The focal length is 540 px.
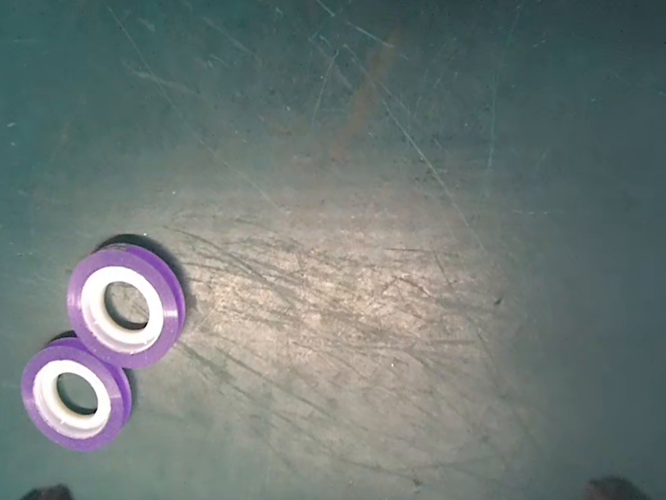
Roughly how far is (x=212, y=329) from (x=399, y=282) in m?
0.087

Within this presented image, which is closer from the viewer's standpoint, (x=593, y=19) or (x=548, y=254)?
(x=593, y=19)

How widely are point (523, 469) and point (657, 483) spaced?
0.180ft

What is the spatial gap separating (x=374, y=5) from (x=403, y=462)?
0.184 meters

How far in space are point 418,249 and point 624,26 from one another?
10.5 cm

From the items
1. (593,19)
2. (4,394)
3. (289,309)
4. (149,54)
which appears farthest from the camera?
(4,394)

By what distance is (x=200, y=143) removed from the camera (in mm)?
223

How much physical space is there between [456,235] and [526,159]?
1.49 inches

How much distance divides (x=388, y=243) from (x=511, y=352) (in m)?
0.068

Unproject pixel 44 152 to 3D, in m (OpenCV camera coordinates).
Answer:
(-0.127, -0.040, 0.232)

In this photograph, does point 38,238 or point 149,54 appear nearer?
point 149,54

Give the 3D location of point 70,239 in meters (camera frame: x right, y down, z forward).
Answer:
(-0.120, -0.005, 0.243)

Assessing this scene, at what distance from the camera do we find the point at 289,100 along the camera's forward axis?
214 mm

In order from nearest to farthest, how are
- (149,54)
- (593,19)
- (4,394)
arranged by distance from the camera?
(593,19), (149,54), (4,394)

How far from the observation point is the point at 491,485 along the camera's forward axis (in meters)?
0.251

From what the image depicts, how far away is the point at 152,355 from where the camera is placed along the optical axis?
24.6 cm

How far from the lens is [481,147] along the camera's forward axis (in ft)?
0.689

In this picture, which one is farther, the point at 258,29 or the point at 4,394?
the point at 4,394

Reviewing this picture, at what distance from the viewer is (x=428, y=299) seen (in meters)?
0.230

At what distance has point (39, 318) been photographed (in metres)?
0.257

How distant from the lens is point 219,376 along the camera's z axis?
0.253 metres

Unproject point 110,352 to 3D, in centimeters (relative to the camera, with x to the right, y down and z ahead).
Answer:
(-10.3, 4.3, 24.9)

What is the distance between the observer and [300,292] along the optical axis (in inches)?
9.30
